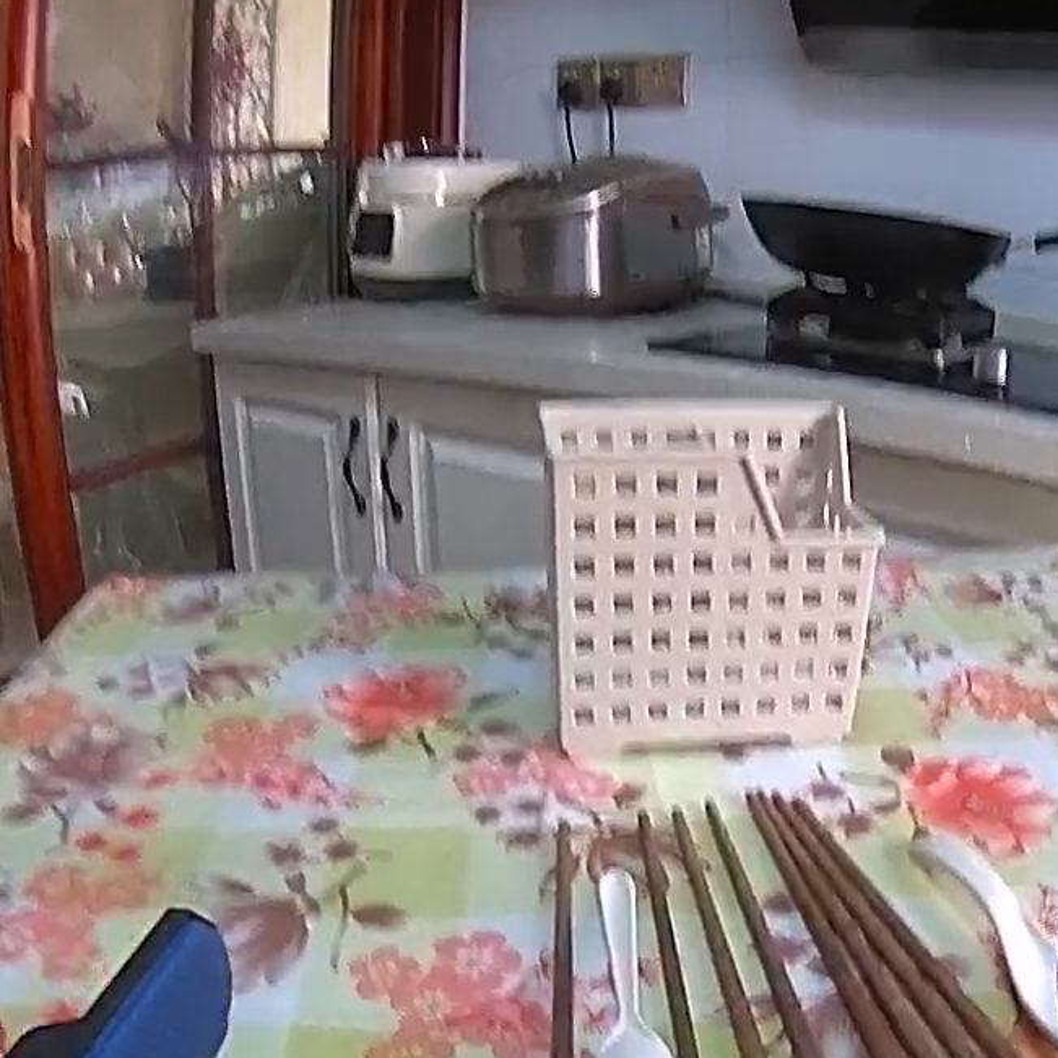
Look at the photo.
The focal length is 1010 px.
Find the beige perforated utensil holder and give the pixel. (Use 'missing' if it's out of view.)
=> (707, 592)
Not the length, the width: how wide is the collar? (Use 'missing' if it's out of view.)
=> missing
